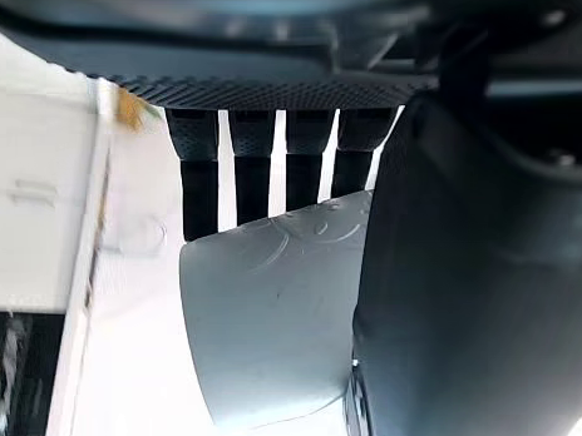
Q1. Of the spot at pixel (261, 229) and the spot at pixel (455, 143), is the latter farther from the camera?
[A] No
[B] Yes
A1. A

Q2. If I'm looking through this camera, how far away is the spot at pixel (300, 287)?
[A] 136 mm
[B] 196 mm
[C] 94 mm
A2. C

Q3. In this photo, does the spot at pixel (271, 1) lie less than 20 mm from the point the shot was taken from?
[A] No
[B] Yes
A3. A

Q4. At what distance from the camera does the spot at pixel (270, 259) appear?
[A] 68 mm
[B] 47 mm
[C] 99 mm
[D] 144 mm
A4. C

